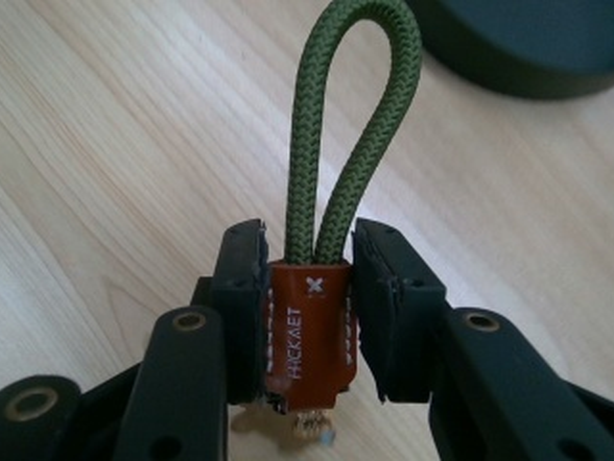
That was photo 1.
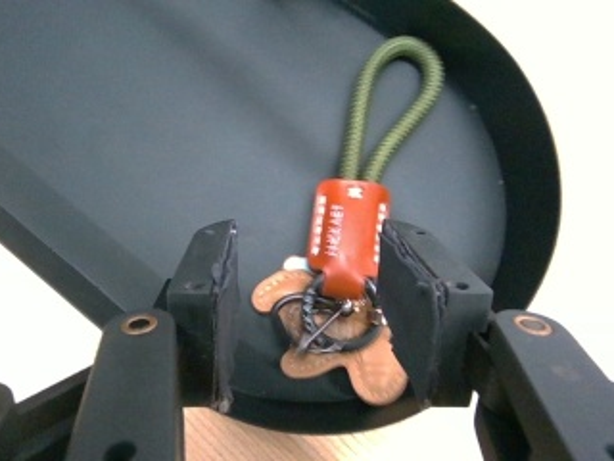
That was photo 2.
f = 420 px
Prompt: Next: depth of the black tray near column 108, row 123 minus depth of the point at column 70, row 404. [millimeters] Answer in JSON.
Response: {"answer_mm": 98}

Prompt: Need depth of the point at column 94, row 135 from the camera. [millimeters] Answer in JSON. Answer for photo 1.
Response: {"answer_mm": 186}

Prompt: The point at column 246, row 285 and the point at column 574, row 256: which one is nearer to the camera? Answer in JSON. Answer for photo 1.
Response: {"answer": "point at column 246, row 285"}

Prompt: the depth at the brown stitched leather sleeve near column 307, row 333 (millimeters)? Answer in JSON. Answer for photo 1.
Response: {"answer_mm": 94}

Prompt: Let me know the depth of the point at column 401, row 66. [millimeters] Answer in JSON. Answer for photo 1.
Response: {"answer_mm": 91}

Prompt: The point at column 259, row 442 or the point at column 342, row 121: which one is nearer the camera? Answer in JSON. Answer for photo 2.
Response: {"answer": "point at column 259, row 442"}

